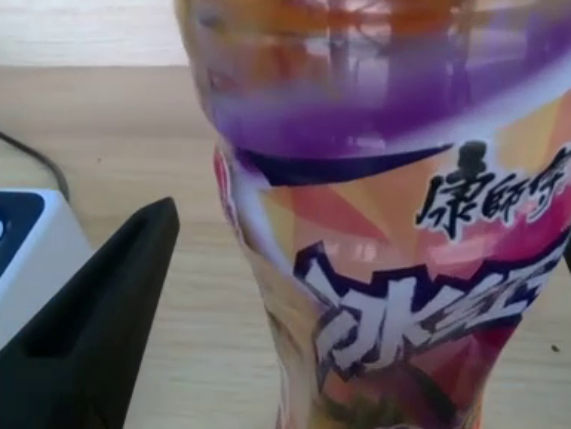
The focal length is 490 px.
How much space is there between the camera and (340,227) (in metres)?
0.058

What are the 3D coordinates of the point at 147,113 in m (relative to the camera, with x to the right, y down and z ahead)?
(-0.107, -0.079, 0.396)

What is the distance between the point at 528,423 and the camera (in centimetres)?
16.9

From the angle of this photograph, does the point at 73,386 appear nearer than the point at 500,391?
Yes

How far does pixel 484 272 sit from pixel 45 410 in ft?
0.203

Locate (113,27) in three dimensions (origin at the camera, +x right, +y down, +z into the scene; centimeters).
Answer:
(-14.5, -15.9, 43.4)

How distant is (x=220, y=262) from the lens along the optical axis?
0.255 metres

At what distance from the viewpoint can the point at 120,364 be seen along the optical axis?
89 millimetres

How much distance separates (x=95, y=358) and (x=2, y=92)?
16.99 inches

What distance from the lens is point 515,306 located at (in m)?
0.071

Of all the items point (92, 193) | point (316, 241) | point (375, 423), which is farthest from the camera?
point (92, 193)

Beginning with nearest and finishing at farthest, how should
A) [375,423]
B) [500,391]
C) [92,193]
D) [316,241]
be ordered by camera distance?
[316,241], [375,423], [500,391], [92,193]

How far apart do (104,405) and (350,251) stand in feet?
0.170

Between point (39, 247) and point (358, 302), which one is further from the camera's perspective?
point (39, 247)

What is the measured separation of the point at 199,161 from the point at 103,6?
18.4 cm

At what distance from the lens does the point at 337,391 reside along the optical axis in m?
0.085

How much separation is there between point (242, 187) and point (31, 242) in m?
0.145

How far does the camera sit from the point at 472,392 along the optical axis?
0.088 m

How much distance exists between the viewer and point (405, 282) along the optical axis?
0.061 meters

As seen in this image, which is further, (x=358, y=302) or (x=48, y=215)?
(x=48, y=215)

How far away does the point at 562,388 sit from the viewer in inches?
7.02

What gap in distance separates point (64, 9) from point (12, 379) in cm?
42.8

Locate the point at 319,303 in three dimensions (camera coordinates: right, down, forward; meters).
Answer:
(0.005, 0.013, 0.068)
